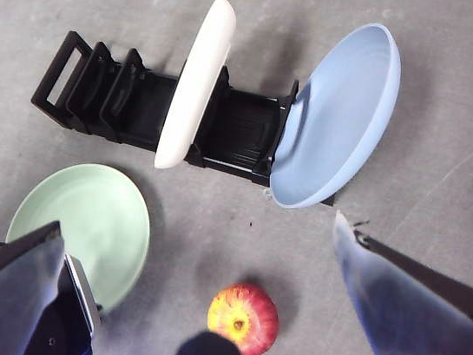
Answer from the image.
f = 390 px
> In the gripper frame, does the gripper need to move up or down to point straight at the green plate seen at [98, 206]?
Go down.
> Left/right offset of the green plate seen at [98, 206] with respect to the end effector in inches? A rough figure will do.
About 5 inches to the left, I think.
